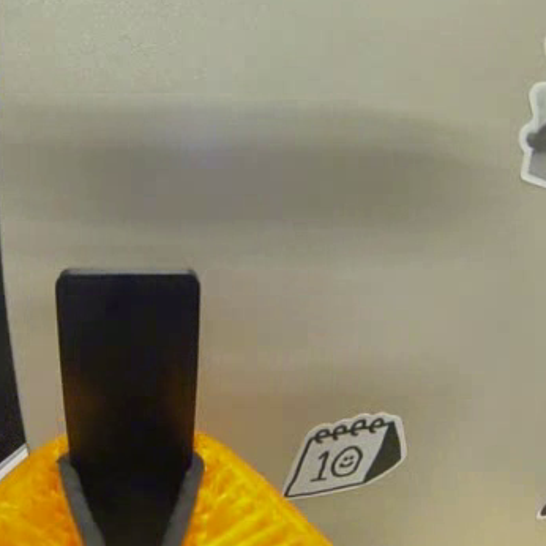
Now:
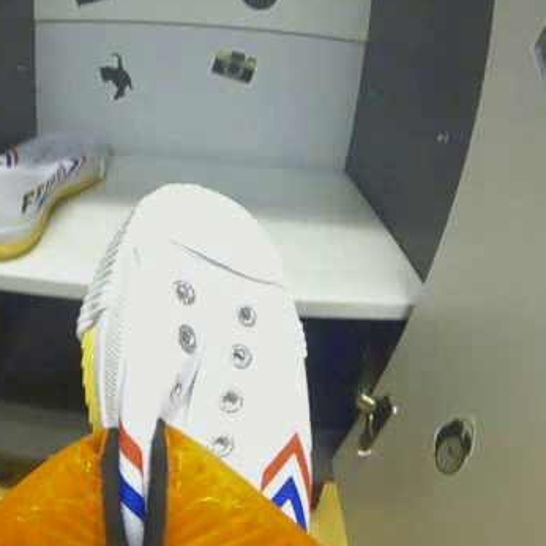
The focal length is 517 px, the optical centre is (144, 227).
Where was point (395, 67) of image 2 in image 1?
hidden
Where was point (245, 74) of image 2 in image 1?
hidden
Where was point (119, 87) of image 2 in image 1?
hidden
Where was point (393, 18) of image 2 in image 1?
hidden
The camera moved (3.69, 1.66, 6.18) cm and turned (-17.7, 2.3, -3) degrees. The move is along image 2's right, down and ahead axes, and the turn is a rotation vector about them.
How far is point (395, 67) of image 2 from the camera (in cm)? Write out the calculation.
Same point in image 1: hidden, so can't triangulate
Estimated depth ≈ 39.4 cm
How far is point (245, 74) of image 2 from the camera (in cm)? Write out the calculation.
Same point in image 1: hidden, so can't triangulate
Estimated depth ≈ 50.7 cm
